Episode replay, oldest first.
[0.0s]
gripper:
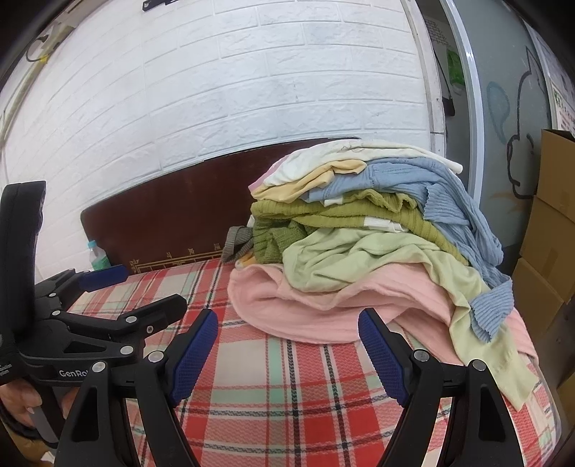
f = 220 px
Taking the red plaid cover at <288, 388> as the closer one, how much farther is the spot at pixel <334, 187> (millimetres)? 74 mm
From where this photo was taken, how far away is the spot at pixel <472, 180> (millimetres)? 439 mm
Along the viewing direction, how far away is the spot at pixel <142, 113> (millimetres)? 367 mm
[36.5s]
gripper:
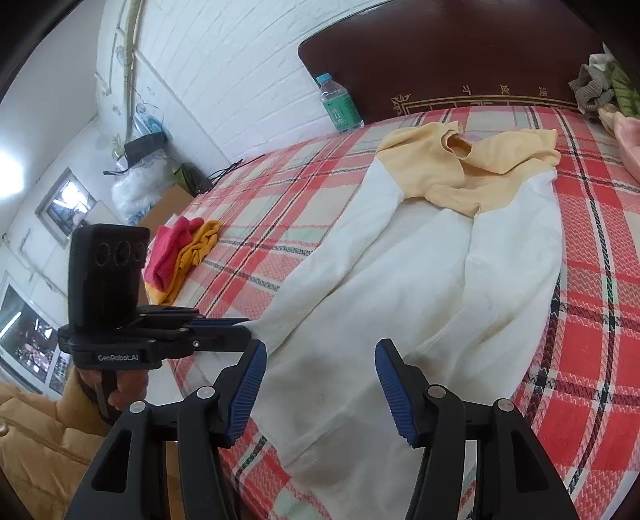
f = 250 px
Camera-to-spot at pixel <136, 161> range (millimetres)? 900 mm
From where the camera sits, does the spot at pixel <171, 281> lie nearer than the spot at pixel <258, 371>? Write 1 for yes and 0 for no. 0
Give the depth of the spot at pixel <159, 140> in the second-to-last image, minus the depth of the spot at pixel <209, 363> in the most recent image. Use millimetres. 184 mm
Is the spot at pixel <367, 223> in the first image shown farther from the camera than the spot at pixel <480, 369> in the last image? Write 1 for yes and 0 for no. 1
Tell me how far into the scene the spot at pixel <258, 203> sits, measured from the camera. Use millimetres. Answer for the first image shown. 375 mm
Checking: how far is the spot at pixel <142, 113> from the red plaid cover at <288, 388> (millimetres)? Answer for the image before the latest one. 626 mm
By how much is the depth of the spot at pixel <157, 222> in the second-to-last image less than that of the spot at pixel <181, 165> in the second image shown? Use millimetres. 602 mm
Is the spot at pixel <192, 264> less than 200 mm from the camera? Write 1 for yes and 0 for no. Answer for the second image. 0
